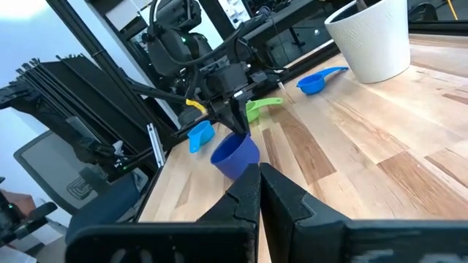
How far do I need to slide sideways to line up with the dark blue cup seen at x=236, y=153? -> 1.3 cm left.
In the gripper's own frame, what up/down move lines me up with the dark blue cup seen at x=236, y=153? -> 11.9 cm down.
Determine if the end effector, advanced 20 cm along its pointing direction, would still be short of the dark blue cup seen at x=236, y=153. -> Yes.
